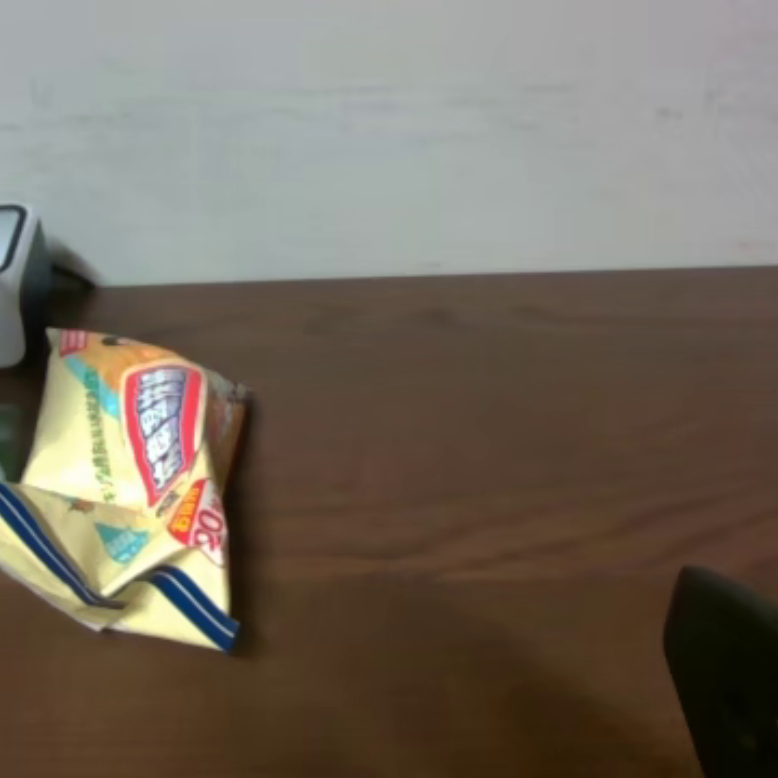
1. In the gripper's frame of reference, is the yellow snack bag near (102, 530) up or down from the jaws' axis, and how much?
Down: 0.100 m.
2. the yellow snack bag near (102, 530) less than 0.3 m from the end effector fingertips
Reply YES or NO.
YES.
